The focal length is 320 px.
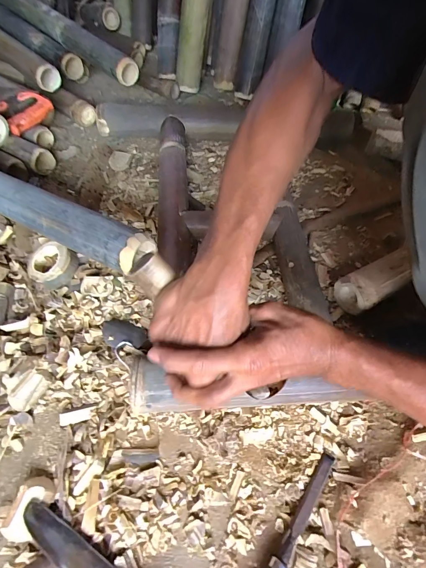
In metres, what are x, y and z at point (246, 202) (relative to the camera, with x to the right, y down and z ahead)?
(0.030, -0.073, 0.287)

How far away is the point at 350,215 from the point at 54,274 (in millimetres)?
579

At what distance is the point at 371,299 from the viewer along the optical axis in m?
0.503

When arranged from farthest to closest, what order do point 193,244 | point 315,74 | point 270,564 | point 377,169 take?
point 377,169 → point 193,244 → point 270,564 → point 315,74

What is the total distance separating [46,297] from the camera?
21.15 inches

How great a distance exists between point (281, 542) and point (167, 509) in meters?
0.140

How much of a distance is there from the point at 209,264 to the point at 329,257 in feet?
1.331

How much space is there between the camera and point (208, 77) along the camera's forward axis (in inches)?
39.53

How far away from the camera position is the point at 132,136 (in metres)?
0.773

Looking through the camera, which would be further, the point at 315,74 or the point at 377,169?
the point at 377,169

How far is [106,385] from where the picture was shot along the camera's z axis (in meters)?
0.467

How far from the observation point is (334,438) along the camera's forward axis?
0.437 metres

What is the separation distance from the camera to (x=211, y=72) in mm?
1002

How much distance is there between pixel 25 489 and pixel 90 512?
8.5cm

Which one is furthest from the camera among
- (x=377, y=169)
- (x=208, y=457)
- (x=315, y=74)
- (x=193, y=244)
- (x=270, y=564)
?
(x=377, y=169)

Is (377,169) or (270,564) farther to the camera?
(377,169)

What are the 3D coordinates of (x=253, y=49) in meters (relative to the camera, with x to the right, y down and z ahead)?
(0.109, -0.630, 0.856)

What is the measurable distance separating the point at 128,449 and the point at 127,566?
12.0cm

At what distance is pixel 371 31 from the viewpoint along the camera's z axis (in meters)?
0.239

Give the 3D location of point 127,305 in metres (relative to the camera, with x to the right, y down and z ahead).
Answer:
(-0.141, 0.036, 0.530)

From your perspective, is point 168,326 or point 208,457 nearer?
point 168,326

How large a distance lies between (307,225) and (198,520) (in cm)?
53.0

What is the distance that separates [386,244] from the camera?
632mm
